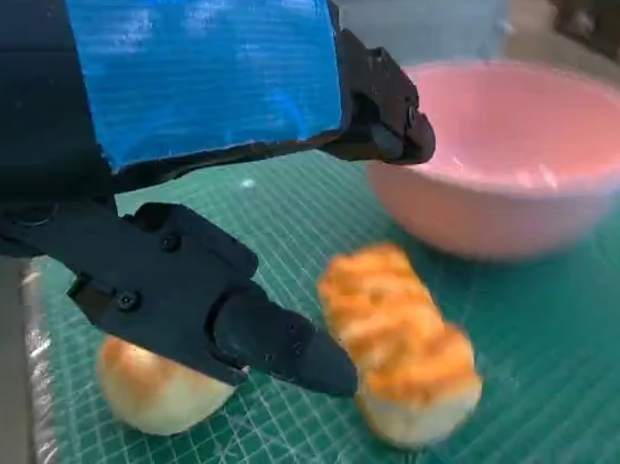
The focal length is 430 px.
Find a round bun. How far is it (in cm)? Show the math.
Pixel: (161, 399)
Opposite edges: (97, 371), (206, 416)
Size in pixels = sqrt((206 - 97)^2 + (416 - 371)^2) = 118 px
Physical size ≈ 5.7 cm
Distance from the camera = focal length * physical size / size in pixels = 430 * 5.7 / 118 = 20.8 cm
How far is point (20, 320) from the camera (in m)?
0.29
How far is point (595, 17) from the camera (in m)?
2.67
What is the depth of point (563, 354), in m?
0.26
